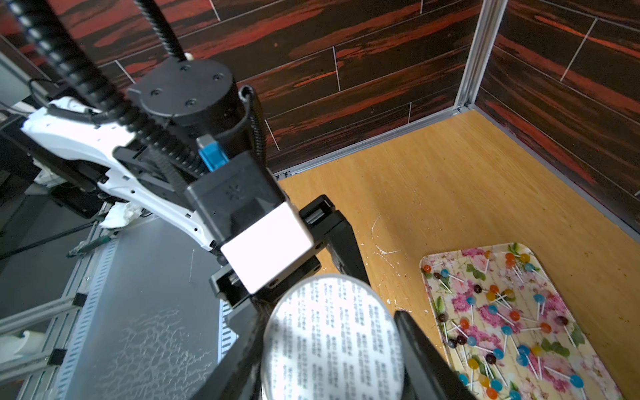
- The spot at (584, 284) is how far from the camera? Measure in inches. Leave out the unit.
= 15.7
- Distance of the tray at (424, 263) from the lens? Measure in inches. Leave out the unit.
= 18.6
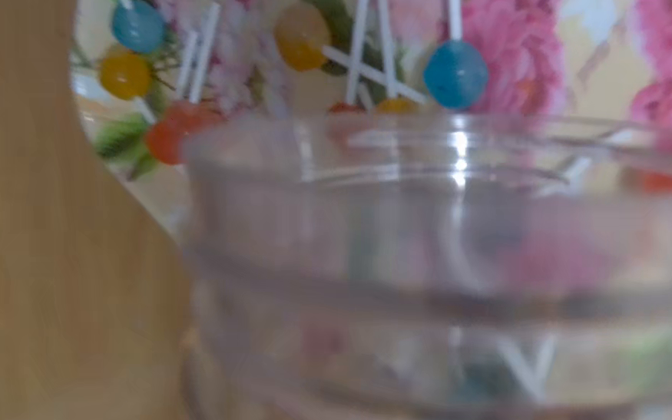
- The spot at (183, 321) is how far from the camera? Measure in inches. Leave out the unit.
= 9.1
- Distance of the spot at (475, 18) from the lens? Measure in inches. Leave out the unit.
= 4.8
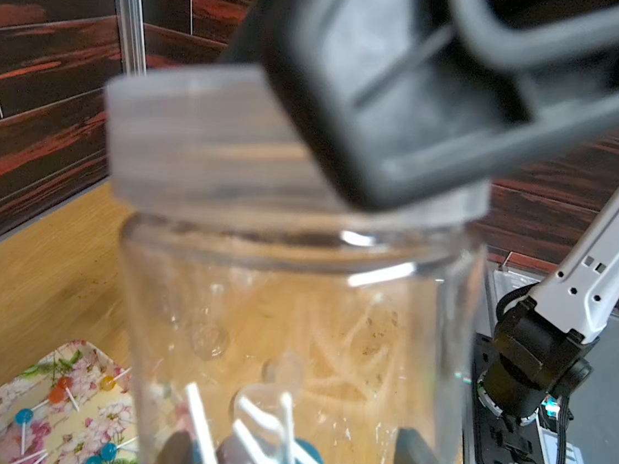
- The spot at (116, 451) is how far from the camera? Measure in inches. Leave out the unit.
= 13.5
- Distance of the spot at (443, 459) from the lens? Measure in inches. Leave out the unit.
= 2.4
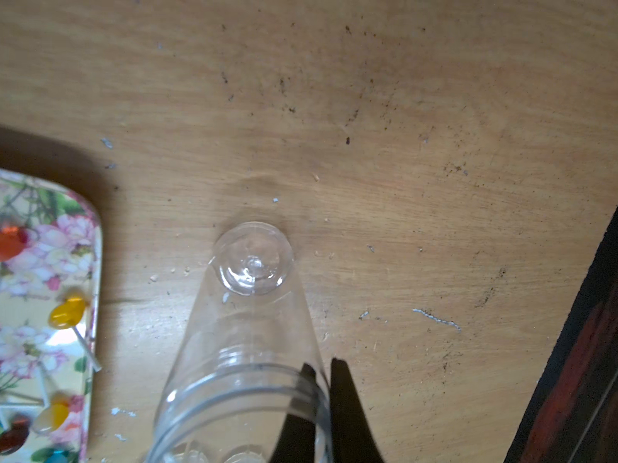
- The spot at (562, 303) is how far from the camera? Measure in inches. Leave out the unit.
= 10.5
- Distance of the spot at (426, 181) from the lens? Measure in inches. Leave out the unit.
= 7.3
